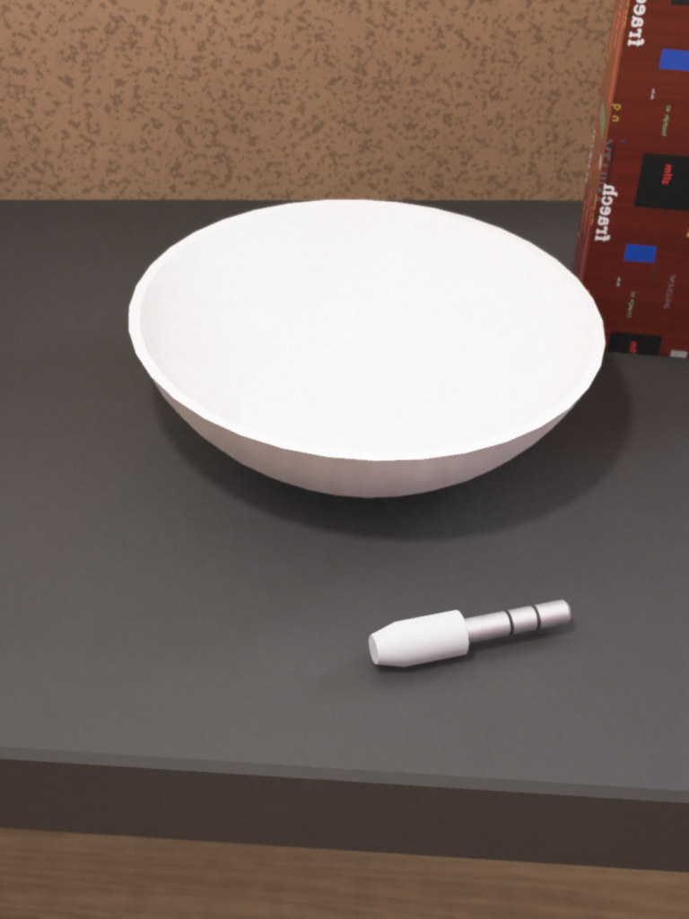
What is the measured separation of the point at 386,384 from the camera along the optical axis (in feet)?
1.546

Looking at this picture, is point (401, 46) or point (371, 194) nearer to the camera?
point (401, 46)

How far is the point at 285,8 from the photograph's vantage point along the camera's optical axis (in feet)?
1.722

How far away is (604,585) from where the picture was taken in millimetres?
408

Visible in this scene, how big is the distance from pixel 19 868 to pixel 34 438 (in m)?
0.732

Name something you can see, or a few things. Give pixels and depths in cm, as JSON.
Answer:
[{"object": "plug", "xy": [457, 633], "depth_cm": 37.7}]

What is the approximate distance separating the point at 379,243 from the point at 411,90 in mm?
86

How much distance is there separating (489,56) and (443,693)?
0.265 meters

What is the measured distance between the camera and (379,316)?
19.30 inches

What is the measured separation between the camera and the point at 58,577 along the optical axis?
401mm

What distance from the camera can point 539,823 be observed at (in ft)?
1.181

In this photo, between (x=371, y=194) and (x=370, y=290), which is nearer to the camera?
(x=370, y=290)

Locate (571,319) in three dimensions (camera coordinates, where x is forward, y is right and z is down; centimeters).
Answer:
(45.1, 6.8, -4.2)

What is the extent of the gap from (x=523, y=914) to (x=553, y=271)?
2.416 ft

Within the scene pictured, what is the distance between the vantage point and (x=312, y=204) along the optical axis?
1.598ft

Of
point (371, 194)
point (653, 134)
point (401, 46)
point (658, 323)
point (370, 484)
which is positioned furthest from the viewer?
point (371, 194)

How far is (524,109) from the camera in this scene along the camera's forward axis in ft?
1.824

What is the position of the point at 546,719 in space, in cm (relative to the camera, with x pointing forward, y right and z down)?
(36.9, 5.0, 6.4)
